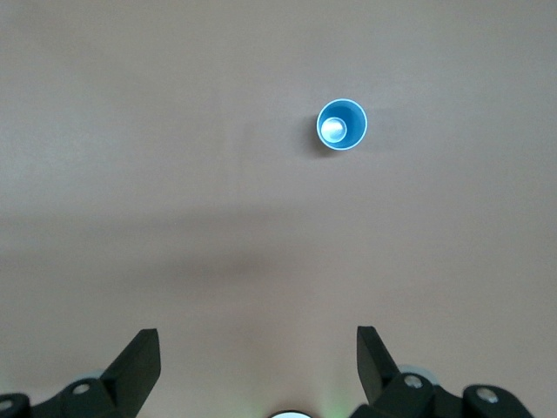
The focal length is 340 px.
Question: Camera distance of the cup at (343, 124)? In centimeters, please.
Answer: 61.7 cm.

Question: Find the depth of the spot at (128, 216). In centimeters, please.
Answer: 67.8 cm.

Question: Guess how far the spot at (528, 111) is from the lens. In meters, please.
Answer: 0.609 m.

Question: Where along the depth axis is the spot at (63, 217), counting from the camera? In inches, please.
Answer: 27.0 in.

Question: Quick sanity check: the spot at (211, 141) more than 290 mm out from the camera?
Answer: Yes.

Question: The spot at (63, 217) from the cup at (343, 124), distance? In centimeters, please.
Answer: 59.0 cm.

